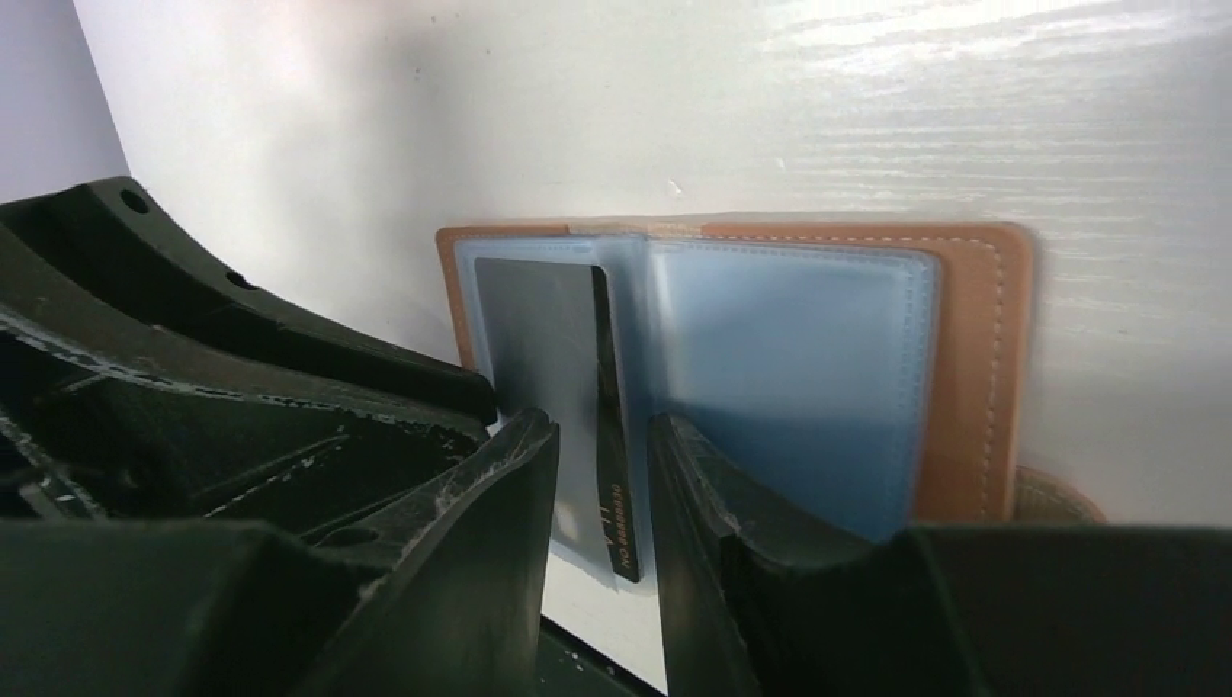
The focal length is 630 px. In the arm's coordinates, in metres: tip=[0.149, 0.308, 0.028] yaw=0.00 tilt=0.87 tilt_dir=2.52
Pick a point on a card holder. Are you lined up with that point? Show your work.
Card holder: at (772, 334)
Going straight down, the gripper lands at: (619, 412)
Error right in the image ≈ 0.036 m
Error up in the image ≈ 0.030 m
Image right, in the arm's axes = (cos(yaw), sin(yaw)) = (cos(0.00), sin(0.00)) = (1.000, 0.000)
Image up, in the arm's axes = (-sin(yaw), cos(yaw)) = (0.000, 1.000)
Move = error right · image right + error up · image up = 0.036 · (1.000, 0.000) + 0.030 · (0.000, 1.000) = (0.036, 0.030) m
Target = tip + move = (0.149, 0.308) + (0.036, 0.030) = (0.185, 0.338) m
Distance to move = √(0.036² + 0.030²) = 0.047 m
Lined up (within 0.02 m)? 0.047 ≥ 0.02, so no
